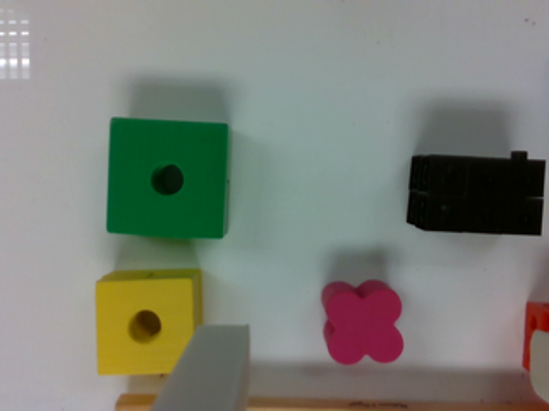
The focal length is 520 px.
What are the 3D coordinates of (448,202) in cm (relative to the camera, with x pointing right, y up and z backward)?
(8.6, 0.1, -26.4)

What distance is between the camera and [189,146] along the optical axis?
0.270 m

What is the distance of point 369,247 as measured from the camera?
0.302 m

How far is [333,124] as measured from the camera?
298mm

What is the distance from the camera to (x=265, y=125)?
0.979 feet

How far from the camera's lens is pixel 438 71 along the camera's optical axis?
0.974 ft

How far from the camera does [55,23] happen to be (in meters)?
0.295

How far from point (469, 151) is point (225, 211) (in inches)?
5.57

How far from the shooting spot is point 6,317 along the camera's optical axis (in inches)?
11.93

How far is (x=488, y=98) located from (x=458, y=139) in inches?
1.10

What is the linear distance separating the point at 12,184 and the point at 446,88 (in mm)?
250

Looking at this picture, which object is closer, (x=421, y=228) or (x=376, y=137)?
(x=421, y=228)

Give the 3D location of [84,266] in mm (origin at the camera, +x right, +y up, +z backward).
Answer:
(-109, -35, -302)

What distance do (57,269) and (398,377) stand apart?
20.5 centimetres

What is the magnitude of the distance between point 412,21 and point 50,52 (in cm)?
20.2

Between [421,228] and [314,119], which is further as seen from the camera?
[314,119]

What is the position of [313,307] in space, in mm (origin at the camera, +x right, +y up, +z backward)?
(22, -60, -304)

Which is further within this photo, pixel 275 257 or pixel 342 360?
pixel 275 257

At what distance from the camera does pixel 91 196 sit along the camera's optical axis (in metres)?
0.300

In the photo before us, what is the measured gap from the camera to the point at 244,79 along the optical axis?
0.297 metres

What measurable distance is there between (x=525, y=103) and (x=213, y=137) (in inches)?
6.93
